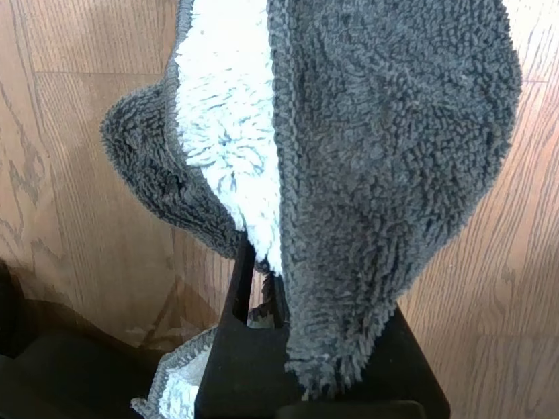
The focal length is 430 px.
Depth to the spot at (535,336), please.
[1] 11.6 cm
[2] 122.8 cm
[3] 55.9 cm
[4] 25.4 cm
3

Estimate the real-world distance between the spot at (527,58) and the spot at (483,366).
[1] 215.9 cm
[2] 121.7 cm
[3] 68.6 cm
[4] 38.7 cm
4

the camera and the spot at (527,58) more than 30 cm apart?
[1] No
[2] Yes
2

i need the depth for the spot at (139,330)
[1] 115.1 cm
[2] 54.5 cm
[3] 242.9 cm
2

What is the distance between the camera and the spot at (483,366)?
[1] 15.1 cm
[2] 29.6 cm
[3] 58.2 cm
3

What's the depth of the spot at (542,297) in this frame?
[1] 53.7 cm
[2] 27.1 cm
1

